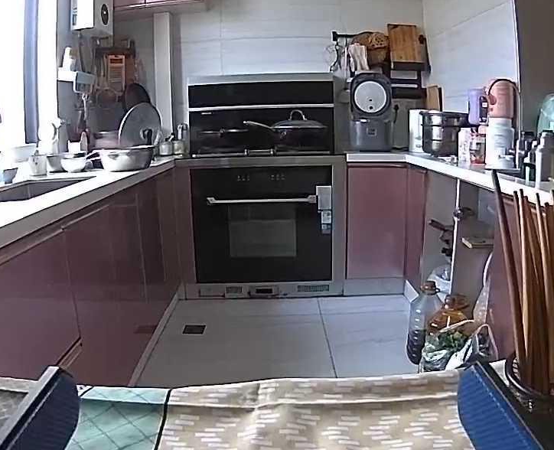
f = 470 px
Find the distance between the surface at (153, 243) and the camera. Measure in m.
About 2.10 meters
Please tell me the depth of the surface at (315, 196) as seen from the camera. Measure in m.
About 2.51 meters
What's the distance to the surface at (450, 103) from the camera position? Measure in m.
About 2.58 meters
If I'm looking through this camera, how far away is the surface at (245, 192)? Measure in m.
About 2.52 meters
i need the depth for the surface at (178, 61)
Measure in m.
About 2.90 meters
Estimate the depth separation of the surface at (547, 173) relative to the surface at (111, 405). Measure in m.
About 0.96 meters
